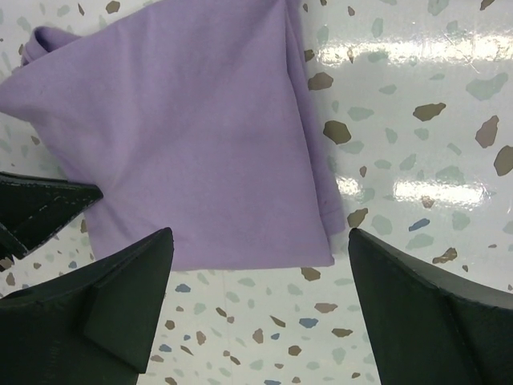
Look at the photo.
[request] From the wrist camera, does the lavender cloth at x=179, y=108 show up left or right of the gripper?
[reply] left
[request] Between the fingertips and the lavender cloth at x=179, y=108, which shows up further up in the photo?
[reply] the lavender cloth at x=179, y=108
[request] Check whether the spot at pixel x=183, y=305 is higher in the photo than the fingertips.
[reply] no
